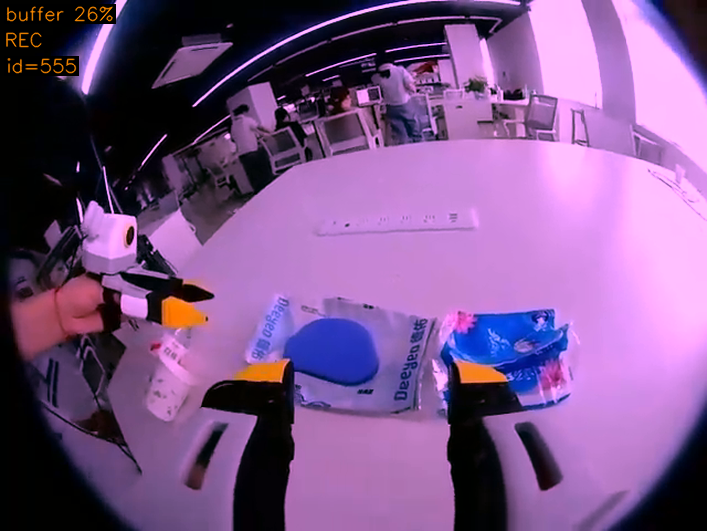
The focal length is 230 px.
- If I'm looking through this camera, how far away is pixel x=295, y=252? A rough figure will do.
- 43 cm
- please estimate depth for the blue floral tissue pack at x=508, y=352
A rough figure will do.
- 17 cm
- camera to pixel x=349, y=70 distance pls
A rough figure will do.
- 248 cm
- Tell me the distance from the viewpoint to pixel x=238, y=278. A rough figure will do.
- 41 cm
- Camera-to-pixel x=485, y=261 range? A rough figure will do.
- 29 cm
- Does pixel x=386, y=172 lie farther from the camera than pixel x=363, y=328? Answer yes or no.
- Yes
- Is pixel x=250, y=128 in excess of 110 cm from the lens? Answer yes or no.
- Yes
